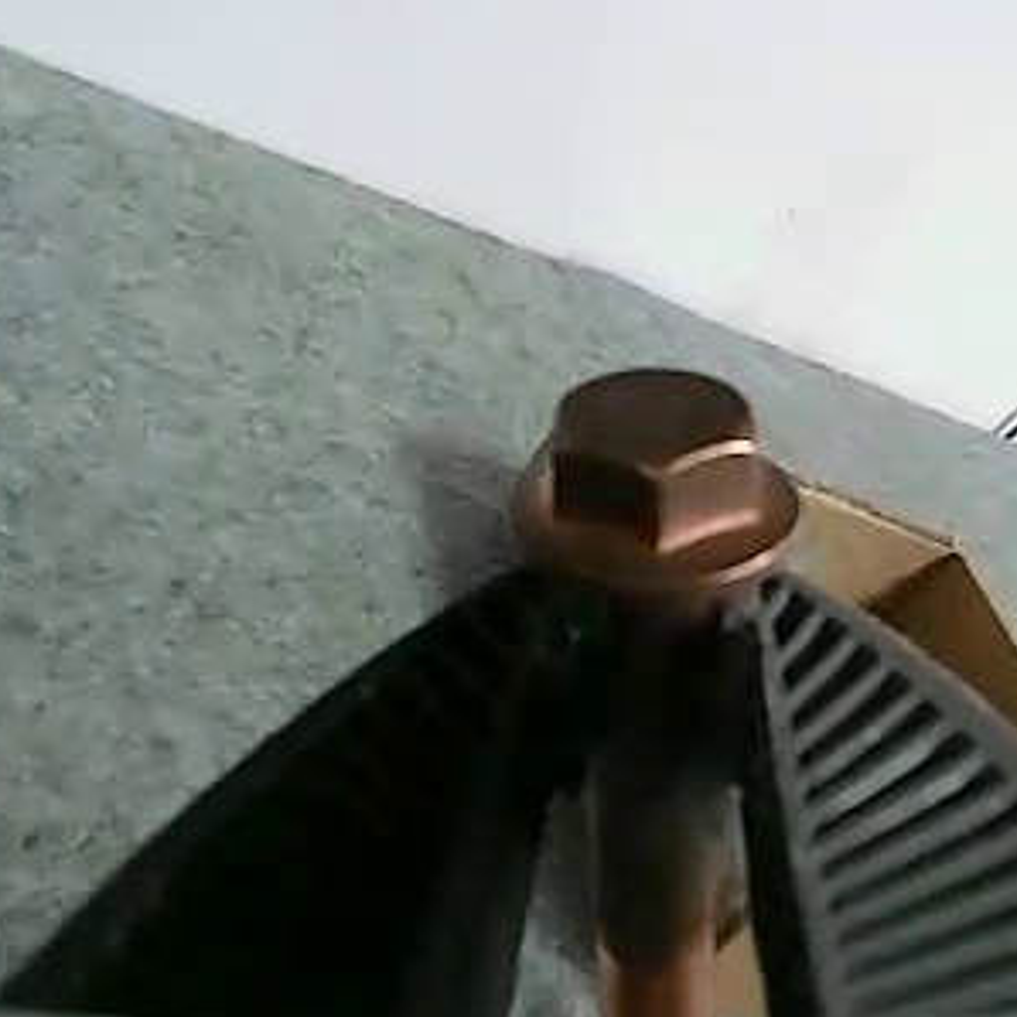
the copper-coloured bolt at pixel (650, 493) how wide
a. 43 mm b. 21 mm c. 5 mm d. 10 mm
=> b
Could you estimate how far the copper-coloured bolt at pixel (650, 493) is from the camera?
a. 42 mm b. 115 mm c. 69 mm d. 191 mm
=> b
